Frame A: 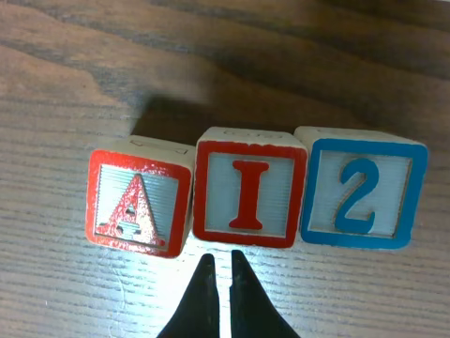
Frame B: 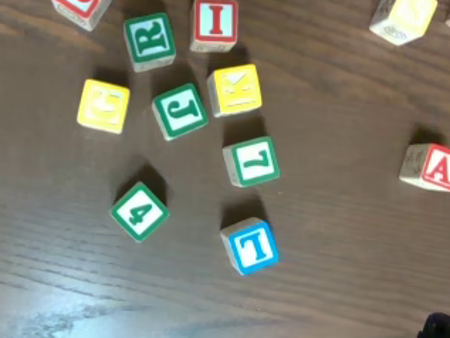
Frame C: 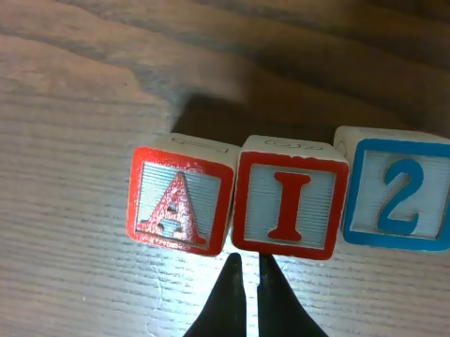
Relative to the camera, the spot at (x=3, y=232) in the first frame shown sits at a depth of 124 millimeters.
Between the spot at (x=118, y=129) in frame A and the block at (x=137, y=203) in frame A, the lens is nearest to the block at (x=137, y=203) in frame A.
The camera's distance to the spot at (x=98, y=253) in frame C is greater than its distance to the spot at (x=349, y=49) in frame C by 33 millimeters.
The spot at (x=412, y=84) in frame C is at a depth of 97 millimeters.
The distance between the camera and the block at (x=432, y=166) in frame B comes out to 353 millimeters.
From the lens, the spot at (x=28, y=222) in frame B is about 323 millimeters away.
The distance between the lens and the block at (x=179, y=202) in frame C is 87 millimeters.
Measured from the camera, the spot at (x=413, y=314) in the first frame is 122 millimeters away.
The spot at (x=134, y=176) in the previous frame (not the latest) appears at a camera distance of 338 millimeters.
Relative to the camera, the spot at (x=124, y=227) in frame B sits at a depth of 337 millimeters.
